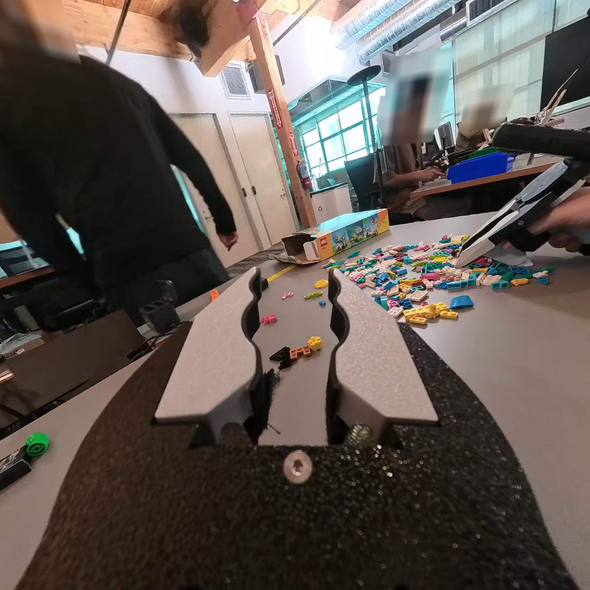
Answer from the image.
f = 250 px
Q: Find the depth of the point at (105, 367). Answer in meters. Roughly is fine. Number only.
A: 0.4
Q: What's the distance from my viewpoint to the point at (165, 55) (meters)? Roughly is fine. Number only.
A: 3.4
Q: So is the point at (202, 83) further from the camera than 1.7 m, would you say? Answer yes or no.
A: Yes.
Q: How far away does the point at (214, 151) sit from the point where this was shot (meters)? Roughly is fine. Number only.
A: 4.2
